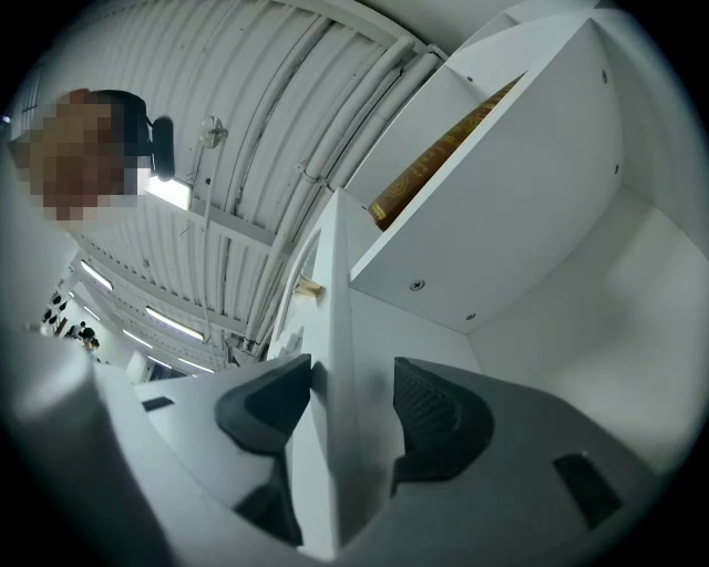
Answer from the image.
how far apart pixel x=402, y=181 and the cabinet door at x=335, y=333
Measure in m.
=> ~0.125 m
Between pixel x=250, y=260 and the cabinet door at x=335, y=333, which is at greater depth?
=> pixel x=250, y=260
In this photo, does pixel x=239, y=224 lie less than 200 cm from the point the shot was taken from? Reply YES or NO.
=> YES
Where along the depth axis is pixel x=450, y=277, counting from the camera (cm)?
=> Approximately 14.9 cm.
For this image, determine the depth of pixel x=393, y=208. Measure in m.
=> The camera is 0.120 m from pixel x=393, y=208.
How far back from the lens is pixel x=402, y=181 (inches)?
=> 4.7 in.
